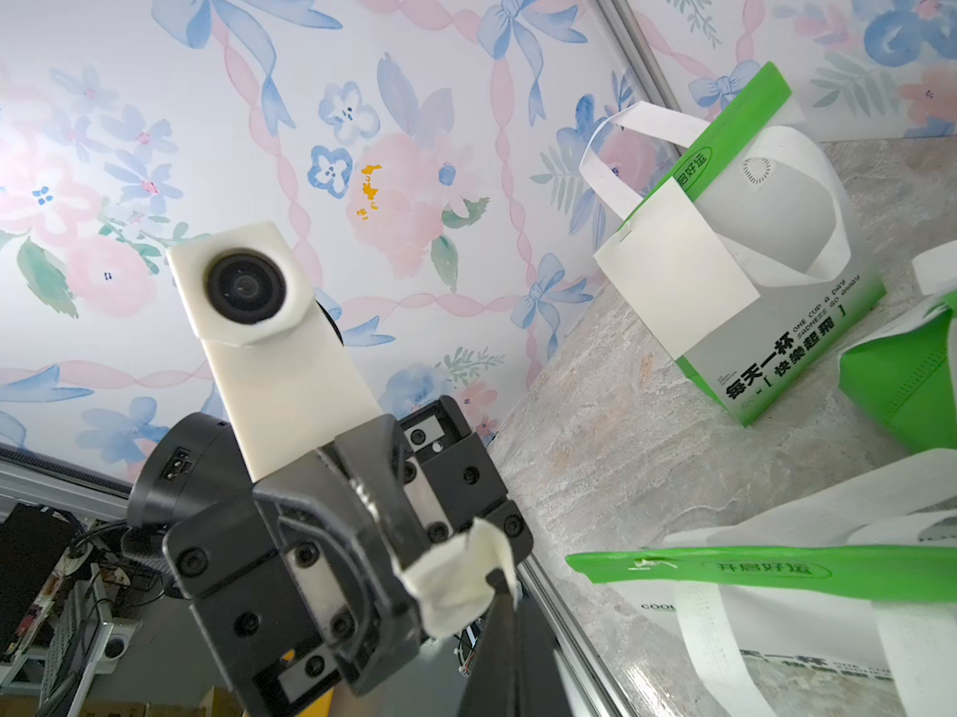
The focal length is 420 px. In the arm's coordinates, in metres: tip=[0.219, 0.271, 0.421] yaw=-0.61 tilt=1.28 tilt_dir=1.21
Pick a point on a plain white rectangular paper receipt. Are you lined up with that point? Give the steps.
Plain white rectangular paper receipt: at (670, 268)
Where the gripper would land, going straight down: (772, 704)
Gap right in the picture ≈ 0.020 m, after correcting for the viewing angle (in raw pixels, the point is left of the landing spot)
Gap up in the picture ≈ 0.298 m
Picture right, in the arm's axes = (cos(yaw), sin(yaw)) = (cos(-0.61), sin(-0.61)) = (0.820, -0.573)
Picture up, in the arm's axes = (-sin(yaw), cos(yaw)) = (0.573, 0.820)
Move = gap right × picture right + gap up × picture up = 0.020 × (0.820, -0.573) + 0.298 × (0.573, 0.820) = (0.187, 0.233) m
Goal = tip + move = (0.219, 0.271) + (0.187, 0.233) = (0.406, 0.504) m
Distance to move = √(0.187² + 0.233²) = 0.299 m
Lined up (within 0.02 m)? 0.299 ≥ 0.02, so no
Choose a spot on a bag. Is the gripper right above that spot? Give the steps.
Bag: at (733, 259)
Where the gripper would land, going straight down: (772, 704)
Gap right in the picture ≈ 0.067 m, after correcting for the viewing angle (in raw pixels, the point is left of the landing spot)
Gap up in the picture ≈ 0.295 m
Picture right, in the arm's axes = (cos(yaw), sin(yaw)) = (cos(-0.61), sin(-0.61)) = (0.820, -0.573)
Picture up, in the arm's axes = (-sin(yaw), cos(yaw)) = (0.573, 0.820)
Move = gap right × picture right + gap up × picture up = 0.067 × (0.820, -0.573) + 0.295 × (0.573, 0.820) = (0.224, 0.204) m
Goal = tip + move = (0.219, 0.271) + (0.224, 0.204) = (0.443, 0.475) m
Distance to move = √(0.224² + 0.204²) = 0.303 m
Lined up (within 0.02 m)? 0.303 ≥ 0.02, so no
